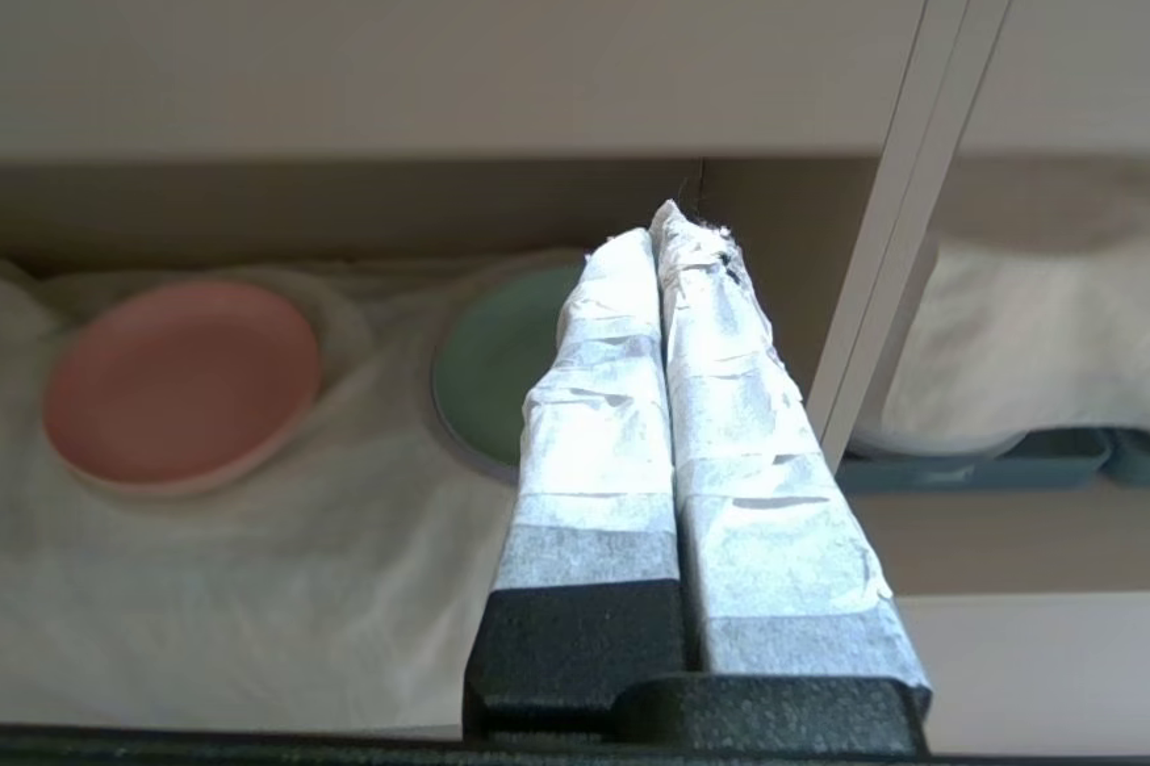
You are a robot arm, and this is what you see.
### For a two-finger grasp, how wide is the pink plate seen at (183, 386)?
~0.196 meters

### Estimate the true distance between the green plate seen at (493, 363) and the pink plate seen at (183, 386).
~0.237 meters

